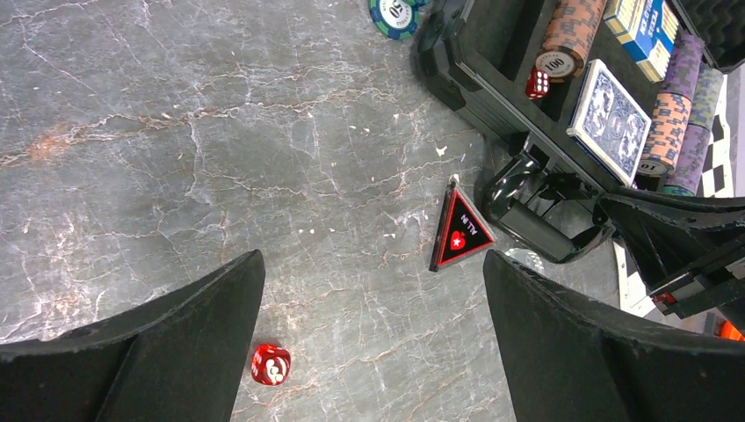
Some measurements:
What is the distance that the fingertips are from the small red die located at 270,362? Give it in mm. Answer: roughly 107 millimeters
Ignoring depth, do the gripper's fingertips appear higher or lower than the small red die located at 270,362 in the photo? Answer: higher
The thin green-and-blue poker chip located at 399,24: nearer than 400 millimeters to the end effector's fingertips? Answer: yes
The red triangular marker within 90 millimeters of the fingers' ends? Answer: no
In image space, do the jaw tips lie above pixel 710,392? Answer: yes
